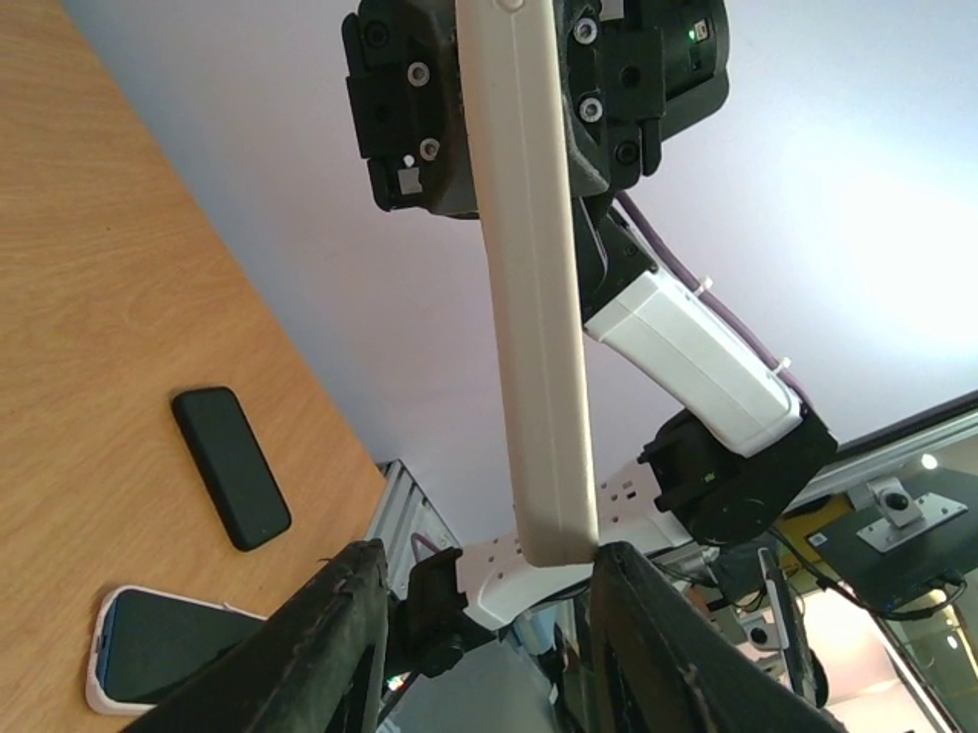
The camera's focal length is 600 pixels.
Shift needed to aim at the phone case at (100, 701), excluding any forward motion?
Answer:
Relative to where the gripper currently aims, the phone case at (100, 701) lies 227 mm left and 257 mm down.
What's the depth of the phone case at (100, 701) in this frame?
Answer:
The phone case at (100, 701) lies at roughly 345 mm from the camera.
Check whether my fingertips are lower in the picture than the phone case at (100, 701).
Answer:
No.
